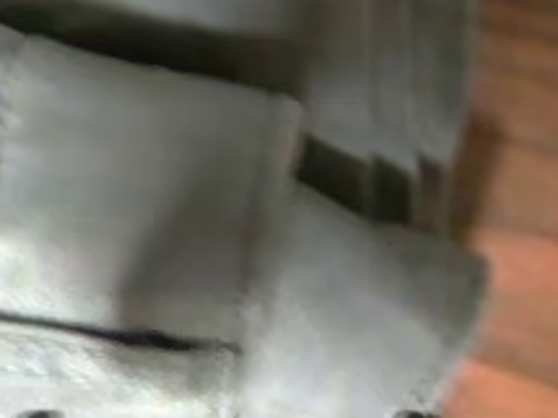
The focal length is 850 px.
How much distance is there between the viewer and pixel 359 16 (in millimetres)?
137

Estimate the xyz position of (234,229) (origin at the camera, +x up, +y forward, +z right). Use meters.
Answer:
(-0.003, 0.115, -0.006)

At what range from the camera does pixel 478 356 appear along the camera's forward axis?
17.0 cm

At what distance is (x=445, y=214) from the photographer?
0.523 feet

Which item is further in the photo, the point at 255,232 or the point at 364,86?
the point at 364,86

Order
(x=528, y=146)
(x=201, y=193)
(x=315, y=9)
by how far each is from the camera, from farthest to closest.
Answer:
(x=528, y=146)
(x=315, y=9)
(x=201, y=193)

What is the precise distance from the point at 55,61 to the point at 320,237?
48 millimetres

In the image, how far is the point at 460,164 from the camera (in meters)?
0.160

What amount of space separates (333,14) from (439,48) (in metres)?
0.024

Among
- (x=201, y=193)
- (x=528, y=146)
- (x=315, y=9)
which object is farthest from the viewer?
(x=528, y=146)

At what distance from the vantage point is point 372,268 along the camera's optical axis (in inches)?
5.23

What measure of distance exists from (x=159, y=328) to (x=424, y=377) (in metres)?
0.046

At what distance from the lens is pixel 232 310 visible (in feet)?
0.380

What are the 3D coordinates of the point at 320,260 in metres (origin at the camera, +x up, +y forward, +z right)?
(-0.008, 0.130, 0.006)

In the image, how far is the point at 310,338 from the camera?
13.1 cm

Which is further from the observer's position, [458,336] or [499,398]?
[499,398]

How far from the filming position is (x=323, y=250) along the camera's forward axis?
13.0 cm

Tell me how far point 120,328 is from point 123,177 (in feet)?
0.067

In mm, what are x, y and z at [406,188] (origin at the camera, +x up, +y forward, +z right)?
(4, 150, 22)

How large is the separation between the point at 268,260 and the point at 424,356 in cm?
3.3

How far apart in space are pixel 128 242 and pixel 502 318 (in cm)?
8.6

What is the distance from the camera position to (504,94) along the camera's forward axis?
6.20 inches
